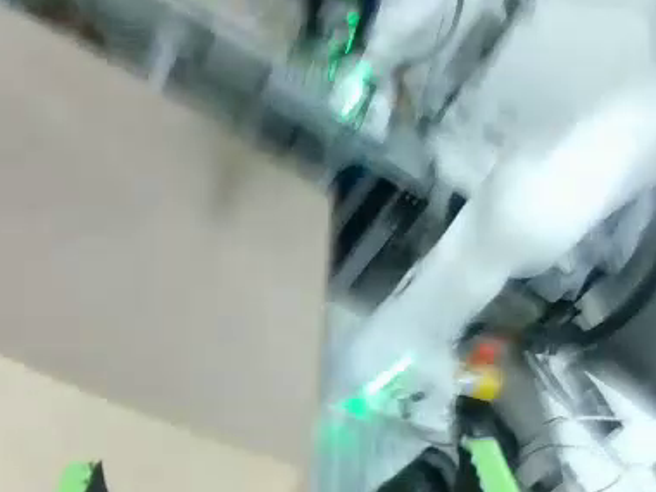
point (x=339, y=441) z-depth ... 32 in.
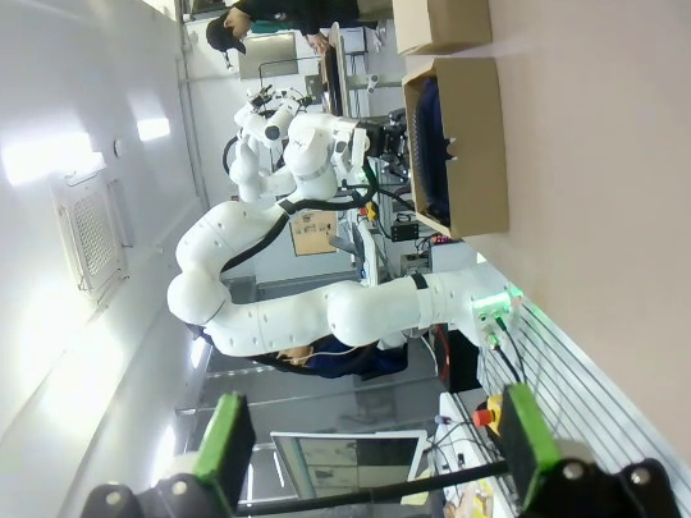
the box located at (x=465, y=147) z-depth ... 23 in.
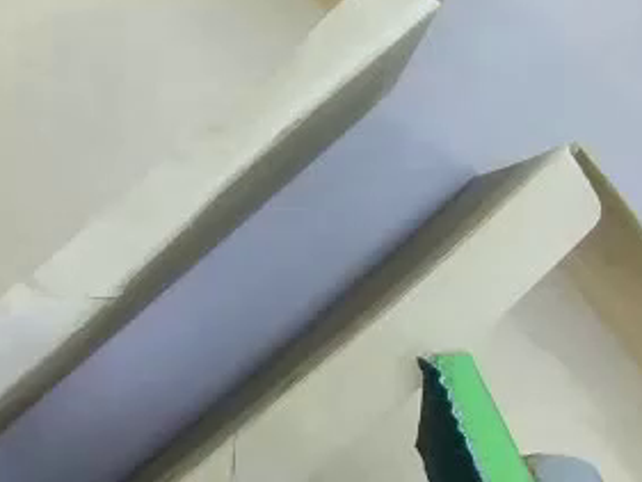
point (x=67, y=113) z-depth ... 9 in.
